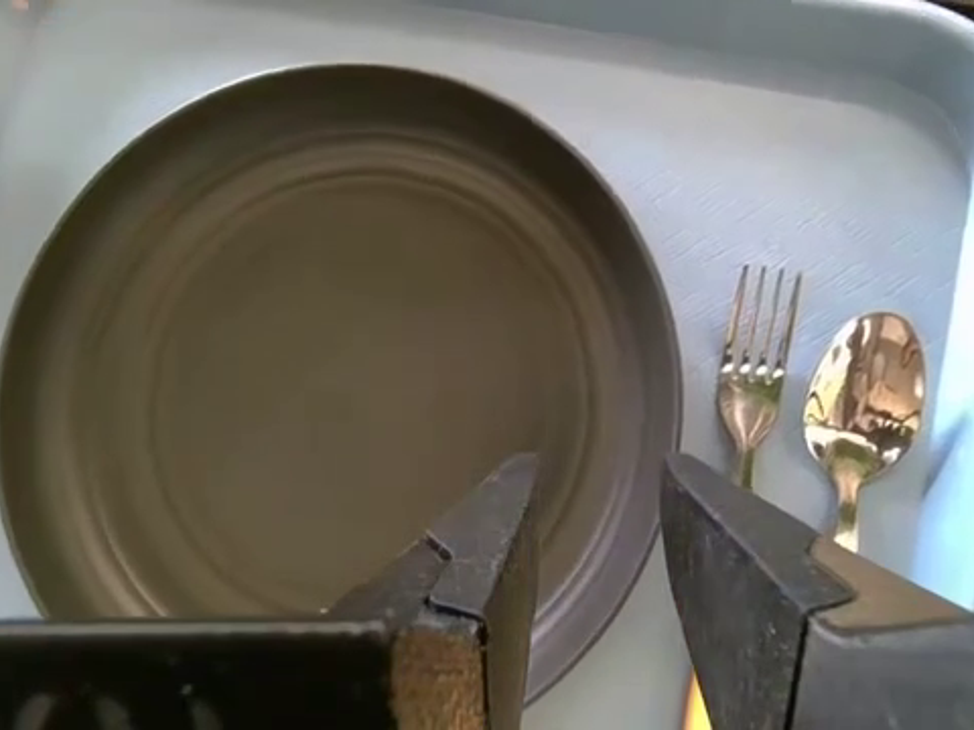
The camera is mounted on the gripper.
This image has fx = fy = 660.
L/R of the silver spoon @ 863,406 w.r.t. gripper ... right
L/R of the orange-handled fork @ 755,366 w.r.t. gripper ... right
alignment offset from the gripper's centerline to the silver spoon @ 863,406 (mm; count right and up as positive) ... (106, -41)
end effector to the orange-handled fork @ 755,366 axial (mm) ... 144
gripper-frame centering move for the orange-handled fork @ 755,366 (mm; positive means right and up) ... (72, -34)
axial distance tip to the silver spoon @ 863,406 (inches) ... 4.8
